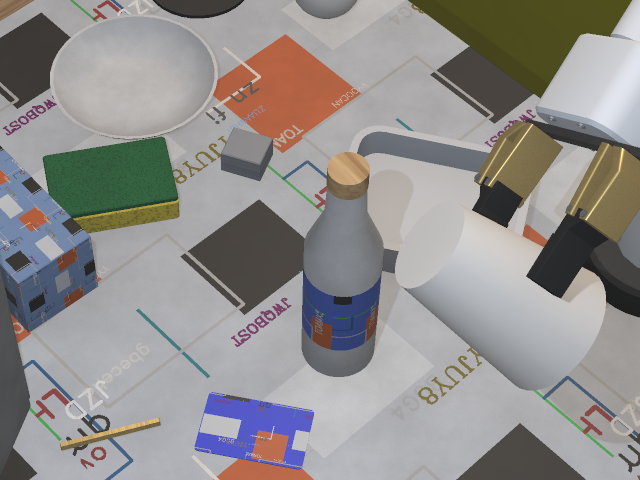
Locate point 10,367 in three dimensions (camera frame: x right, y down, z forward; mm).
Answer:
(-231, 95, 1207)

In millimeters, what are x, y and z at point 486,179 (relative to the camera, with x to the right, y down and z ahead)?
(105, -38, 1021)

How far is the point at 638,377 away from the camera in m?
1.31

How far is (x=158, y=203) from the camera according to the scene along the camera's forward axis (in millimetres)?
1370

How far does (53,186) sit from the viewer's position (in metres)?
1.37

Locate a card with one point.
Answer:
(254, 430)

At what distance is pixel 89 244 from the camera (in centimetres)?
130.0

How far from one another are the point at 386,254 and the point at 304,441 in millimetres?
180

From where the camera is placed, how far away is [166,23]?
1496 millimetres

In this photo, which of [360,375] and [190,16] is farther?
[190,16]

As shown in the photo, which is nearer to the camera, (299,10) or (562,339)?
(562,339)

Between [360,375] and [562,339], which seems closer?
[562,339]

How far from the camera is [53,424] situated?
1272 millimetres

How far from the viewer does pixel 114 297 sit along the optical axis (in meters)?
1.34

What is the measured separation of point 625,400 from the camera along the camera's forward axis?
129.7 centimetres

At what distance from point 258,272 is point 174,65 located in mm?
243

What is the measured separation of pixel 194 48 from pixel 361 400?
0.39m

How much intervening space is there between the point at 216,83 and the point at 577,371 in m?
0.41
